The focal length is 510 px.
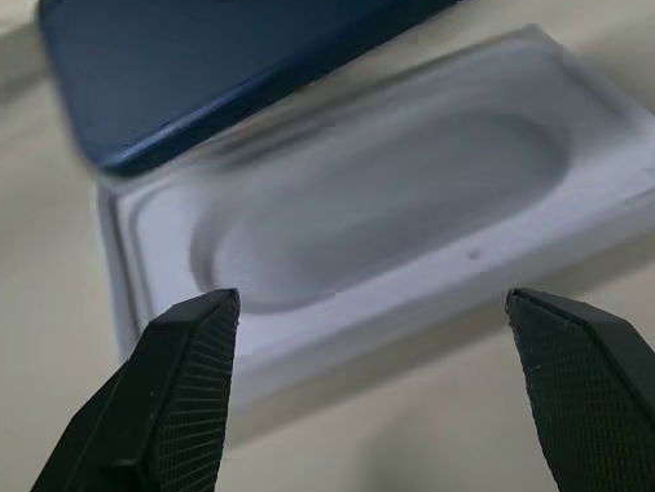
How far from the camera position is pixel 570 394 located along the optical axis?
0.246 feet

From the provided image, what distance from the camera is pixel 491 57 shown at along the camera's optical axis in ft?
0.696

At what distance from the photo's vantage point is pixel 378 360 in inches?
5.45

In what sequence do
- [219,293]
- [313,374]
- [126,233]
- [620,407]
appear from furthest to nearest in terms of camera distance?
[126,233], [313,374], [219,293], [620,407]

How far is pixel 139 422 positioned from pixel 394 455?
80 mm

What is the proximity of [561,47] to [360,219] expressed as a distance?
115 mm

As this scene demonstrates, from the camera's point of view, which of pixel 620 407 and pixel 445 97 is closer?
pixel 620 407

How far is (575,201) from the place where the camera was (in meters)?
0.154

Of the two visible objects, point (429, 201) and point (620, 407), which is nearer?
point (620, 407)

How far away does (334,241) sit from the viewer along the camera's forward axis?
16.7cm

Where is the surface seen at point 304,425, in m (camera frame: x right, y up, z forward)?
(-0.006, -0.048, 0.133)

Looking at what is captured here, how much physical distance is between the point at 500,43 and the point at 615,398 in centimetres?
18.8

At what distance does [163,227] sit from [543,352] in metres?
0.143

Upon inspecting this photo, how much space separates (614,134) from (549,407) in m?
0.123

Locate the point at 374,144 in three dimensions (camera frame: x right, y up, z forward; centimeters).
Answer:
(1.8, 3.8, 19.6)

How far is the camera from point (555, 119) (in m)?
0.180

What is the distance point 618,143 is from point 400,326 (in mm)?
96

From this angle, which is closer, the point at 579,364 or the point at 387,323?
the point at 579,364

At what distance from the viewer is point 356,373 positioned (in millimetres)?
138

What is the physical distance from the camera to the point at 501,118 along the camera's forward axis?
18.8 centimetres

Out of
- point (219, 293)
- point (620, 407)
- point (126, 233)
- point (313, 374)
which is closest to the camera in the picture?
point (620, 407)

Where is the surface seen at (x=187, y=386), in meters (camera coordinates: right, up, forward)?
(-0.019, -0.019, 0.068)

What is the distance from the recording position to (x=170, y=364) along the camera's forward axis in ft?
0.221
